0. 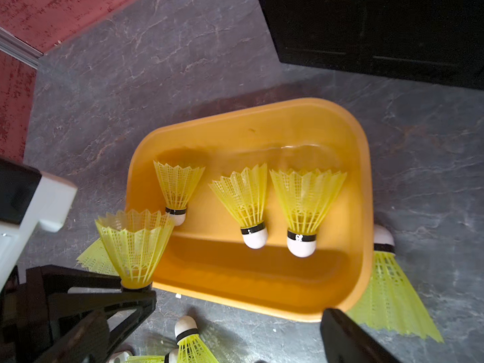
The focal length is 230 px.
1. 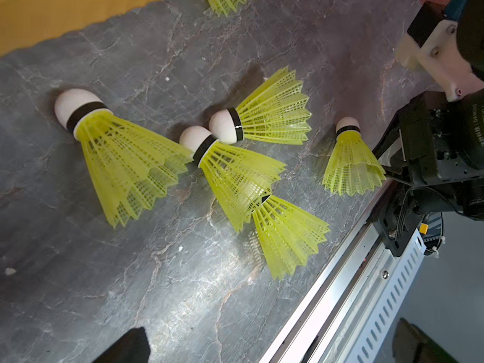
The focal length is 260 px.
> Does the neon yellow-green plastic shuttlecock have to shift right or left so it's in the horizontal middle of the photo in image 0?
Right
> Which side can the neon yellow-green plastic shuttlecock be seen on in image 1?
Right
